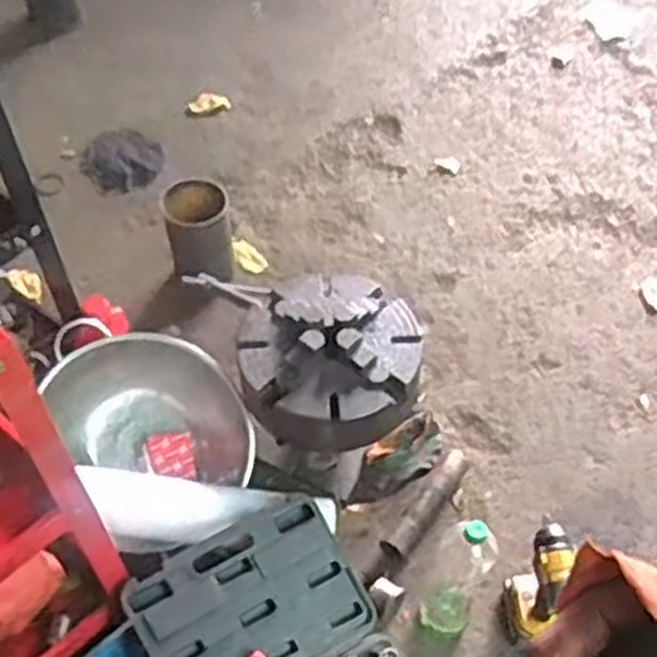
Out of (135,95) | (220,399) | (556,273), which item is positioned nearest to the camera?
(220,399)

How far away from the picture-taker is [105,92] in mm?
2418

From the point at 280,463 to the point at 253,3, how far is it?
153.1cm

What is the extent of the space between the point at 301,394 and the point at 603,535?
617 mm

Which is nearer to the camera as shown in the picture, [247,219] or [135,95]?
[247,219]

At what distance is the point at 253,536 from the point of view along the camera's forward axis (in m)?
1.445

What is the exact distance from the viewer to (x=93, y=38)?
2.554 m

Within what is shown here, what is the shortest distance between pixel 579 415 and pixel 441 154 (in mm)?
804

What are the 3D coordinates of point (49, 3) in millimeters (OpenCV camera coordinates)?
(-661, -761, 2501)

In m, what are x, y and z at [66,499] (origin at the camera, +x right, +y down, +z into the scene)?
(-0.322, 0.214, 1.152)

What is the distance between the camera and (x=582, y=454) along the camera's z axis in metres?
1.713

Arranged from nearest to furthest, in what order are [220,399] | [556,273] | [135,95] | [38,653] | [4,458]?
[4,458] → [38,653] → [220,399] → [556,273] → [135,95]

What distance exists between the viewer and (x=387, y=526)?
1.585 m

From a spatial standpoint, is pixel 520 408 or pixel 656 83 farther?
pixel 656 83

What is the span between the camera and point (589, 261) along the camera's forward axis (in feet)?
6.832

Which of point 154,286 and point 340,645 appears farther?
point 154,286

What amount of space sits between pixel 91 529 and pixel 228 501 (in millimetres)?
294

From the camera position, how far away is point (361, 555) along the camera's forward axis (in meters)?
1.552

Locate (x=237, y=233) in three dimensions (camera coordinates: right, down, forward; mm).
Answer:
(-190, -193, 2088)

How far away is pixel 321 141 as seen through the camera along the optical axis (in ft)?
7.625

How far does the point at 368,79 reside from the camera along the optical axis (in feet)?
8.173

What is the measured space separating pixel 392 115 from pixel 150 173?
0.610m

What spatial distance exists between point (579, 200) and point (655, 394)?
0.588 metres
